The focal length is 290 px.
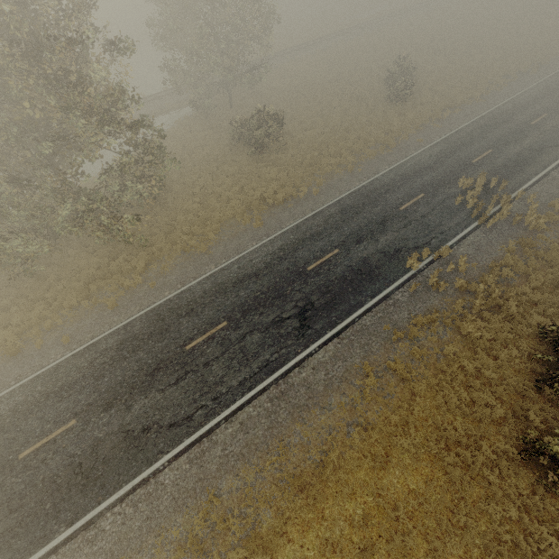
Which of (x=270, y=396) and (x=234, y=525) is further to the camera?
(x=270, y=396)

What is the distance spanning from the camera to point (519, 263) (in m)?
14.1

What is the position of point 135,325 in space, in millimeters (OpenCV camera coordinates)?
(-7445, 2404, 14872)

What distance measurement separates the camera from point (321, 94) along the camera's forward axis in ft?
104

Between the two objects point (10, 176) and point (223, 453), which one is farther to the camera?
point (10, 176)

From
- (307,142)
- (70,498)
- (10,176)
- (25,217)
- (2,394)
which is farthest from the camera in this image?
(307,142)

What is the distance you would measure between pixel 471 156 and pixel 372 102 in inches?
470

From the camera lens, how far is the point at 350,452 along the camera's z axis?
34.9ft

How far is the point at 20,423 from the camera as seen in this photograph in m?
12.3

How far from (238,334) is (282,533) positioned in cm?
741

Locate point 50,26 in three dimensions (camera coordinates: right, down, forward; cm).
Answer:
(-1055, -1166, 1324)

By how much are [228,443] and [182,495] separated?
7.24ft

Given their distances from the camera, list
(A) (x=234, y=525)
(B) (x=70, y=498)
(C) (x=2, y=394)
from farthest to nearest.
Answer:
(C) (x=2, y=394) → (B) (x=70, y=498) → (A) (x=234, y=525)

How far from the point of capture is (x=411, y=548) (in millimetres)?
8917

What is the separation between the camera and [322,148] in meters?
23.9

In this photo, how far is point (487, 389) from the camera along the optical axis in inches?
439

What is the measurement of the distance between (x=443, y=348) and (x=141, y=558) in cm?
1347

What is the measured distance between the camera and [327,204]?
63.5ft

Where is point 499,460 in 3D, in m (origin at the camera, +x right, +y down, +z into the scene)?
(7.39, 6.09, 9.77)

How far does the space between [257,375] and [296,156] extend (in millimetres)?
18477

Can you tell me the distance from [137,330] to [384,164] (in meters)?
20.2

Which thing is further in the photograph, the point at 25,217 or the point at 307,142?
the point at 307,142

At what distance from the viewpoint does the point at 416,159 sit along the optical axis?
21367mm
